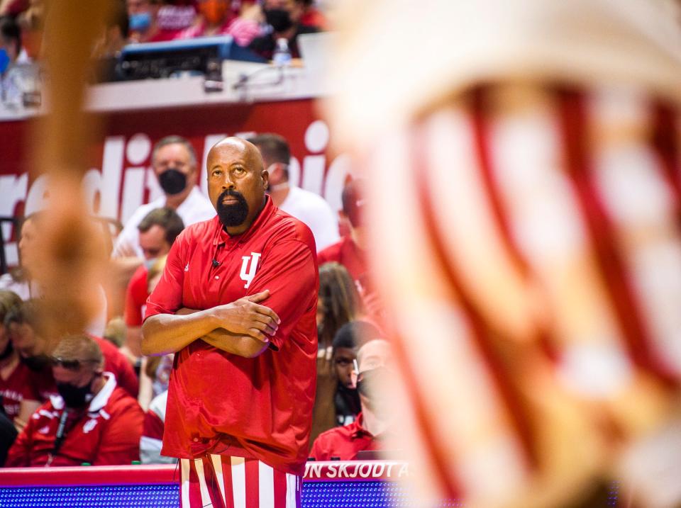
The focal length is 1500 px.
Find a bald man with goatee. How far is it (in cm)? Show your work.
Position in the image: (238, 341)
Opposite edges: (238, 140), (238, 506)
Apparent span = 506 − 140 = 366 px
Physical span ≈ 121.3 cm
Depth = focal length × physical span / apparent span = 1500 × 121.3 / 366 = 497.1 cm
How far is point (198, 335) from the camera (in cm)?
492.5
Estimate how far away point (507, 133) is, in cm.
280.0
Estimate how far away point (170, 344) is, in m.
4.981
